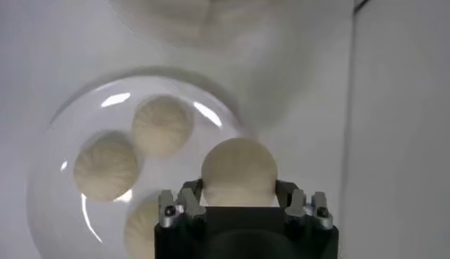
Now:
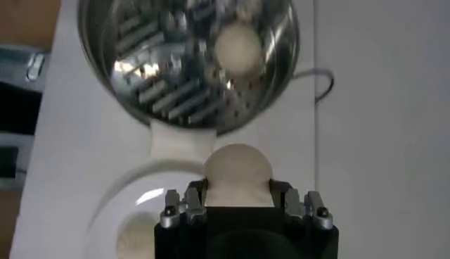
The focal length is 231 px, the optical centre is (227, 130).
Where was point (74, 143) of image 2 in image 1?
[32, 25]
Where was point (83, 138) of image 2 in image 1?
[45, 21]
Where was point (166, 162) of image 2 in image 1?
[152, 68]
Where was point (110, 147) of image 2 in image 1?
[80, 38]
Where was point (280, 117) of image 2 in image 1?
[298, 39]
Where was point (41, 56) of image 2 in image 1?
out of view
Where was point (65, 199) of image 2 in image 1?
[16, 93]
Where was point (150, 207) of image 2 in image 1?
[124, 117]
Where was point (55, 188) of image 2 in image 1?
[3, 77]
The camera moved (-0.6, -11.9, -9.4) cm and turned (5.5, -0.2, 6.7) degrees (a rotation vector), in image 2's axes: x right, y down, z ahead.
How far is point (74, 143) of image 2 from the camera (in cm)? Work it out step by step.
Match in image 1: (32, 25)
Lens distortion: small
With the camera's turn undone = (32, 25) rotated by (-5.5, 0.2, -6.7) degrees = (31, 73)
Parallax in y = 73 - 143 = -70 px
Pixels from centre = 73 - 130 = -57 px
Depth = (focal length · move down - pixels from centre · move ahead) / parallax = (231 · (-11.9) - (-57) · (-9.4)) / (-70) = (-2748.9 - 535.8) / (-70) = -3284.7 / (-70) = 46.9 cm
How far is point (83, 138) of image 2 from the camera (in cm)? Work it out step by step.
Match in image 1: (45, 21)
Lens distortion: small
With the camera's turn undone = (45, 21) rotated by (-5.5, 0.2, -6.7) degrees = (43, 68)
Parallax in y = 68 - 138 = -70 px
Pixels from centre = 68 - 130 = -62 px
Depth = (focal length · move down - pixels from centre · move ahead) / parallax = (231 · (-11.9) - (-62) · (-9.4)) / (-70) = (-2748.9 - 582.8) / (-70) = -3331.7 / (-70) = 47.6 cm
